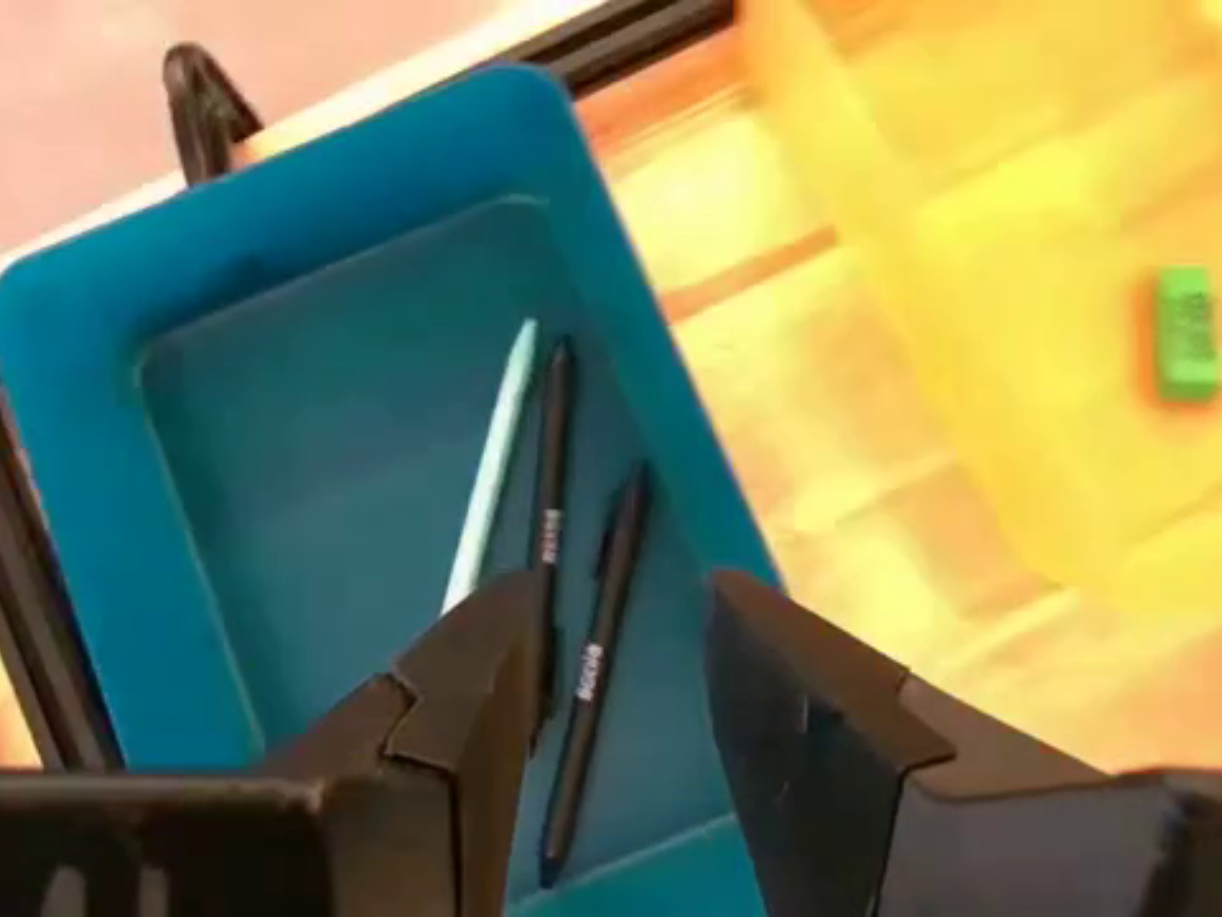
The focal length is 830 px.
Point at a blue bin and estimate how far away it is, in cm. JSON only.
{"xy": [253, 342], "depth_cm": 30.7}
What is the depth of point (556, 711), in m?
0.286
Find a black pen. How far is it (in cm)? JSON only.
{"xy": [619, 546], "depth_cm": 28.9}
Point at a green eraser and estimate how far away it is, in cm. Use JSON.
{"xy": [1187, 322], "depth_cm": 28.8}
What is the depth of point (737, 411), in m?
0.298
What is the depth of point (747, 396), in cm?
29.9
